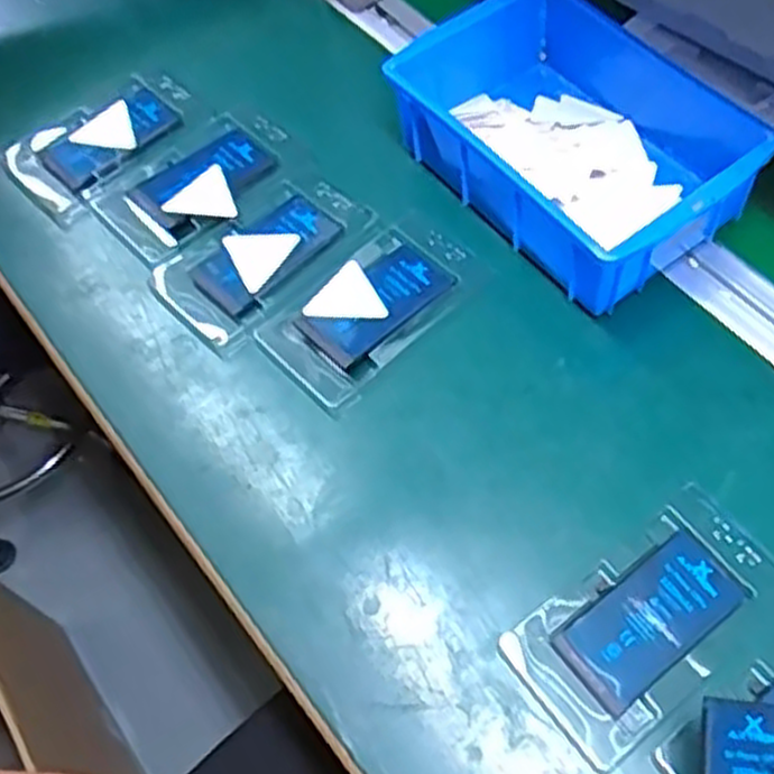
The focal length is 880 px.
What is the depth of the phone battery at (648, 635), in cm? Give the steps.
Edges: (580, 681), (714, 557)
Real size ≈ 8.6 cm
Size in pixels = √((714 - 580)² + (681 - 557)²) = 183 px
Depth = focal length · real size / size in pixels = 880 · 8.6 / 183 = 41.4 cm
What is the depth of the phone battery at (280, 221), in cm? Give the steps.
Edges: (210, 299), (320, 209)
Real size ≈ 8.6 cm
Size in pixels = √((320 - 210)² + (299 - 209)²) = 142 px
Depth = focal length · real size / size in pixels = 880 · 8.6 / 142 = 53.3 cm
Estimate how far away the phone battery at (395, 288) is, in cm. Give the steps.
Edges: (318, 349), (429, 258)
Real size ≈ 8.2 cm
Size in pixels = √((429 - 318)² + (349 - 258)²) = 144 px
Depth = focal length · real size / size in pixels = 880 · 8.2 / 144 = 50.1 cm
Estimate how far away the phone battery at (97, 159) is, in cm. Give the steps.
Edges: (54, 177), (163, 101)
Real size ≈ 8.9 cm
Size in pixels = √((163 - 54)² + (177 - 101)²) = 133 px
Depth = focal length · real size / size in pixels = 880 · 8.9 / 133 = 58.9 cm
